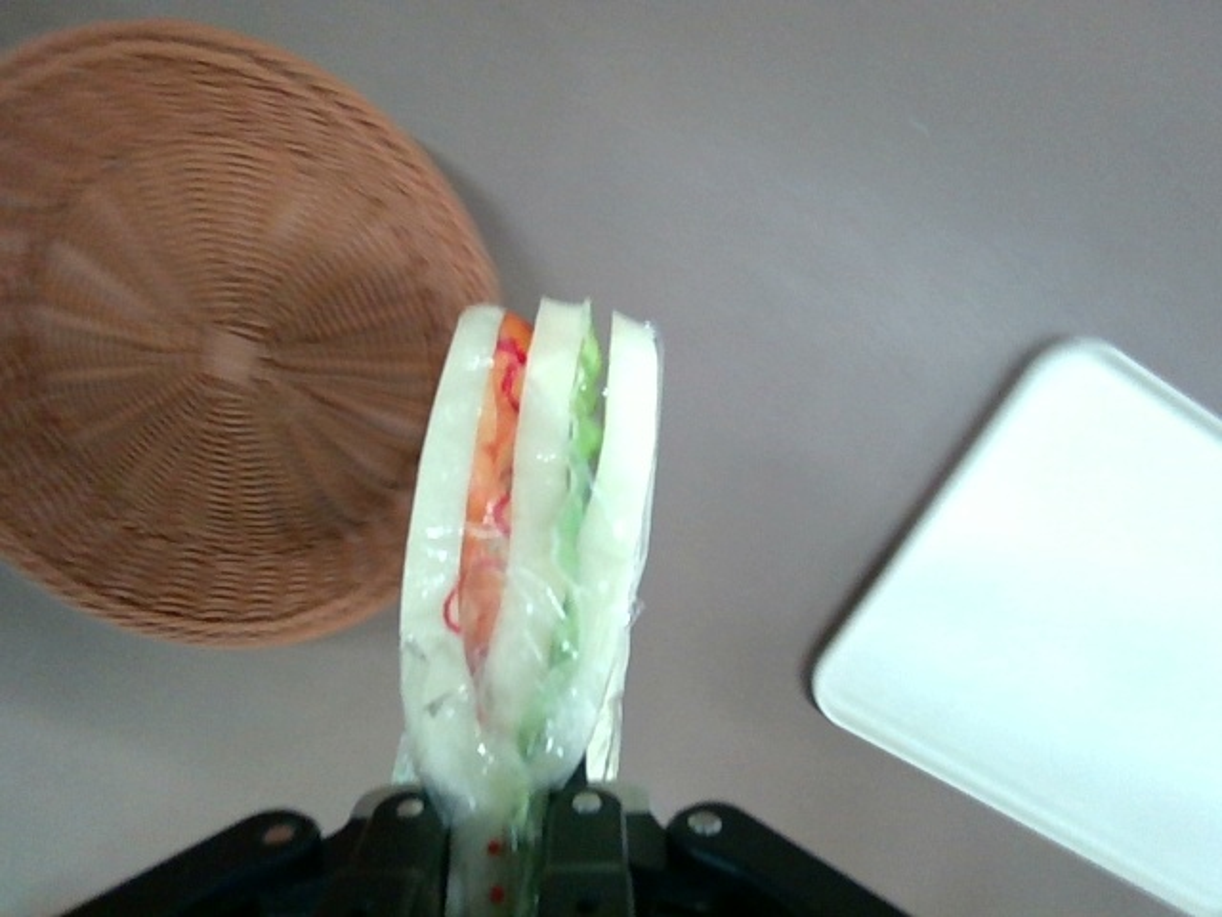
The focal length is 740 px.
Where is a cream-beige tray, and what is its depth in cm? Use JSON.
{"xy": [1070, 671], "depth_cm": 45.1}
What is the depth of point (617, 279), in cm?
39.1
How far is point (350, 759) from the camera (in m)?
0.458
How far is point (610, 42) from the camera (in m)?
0.363
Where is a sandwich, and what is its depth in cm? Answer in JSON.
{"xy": [529, 574], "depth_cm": 12.5}
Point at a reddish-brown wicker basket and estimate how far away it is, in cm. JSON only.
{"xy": [191, 342], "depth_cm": 37.7}
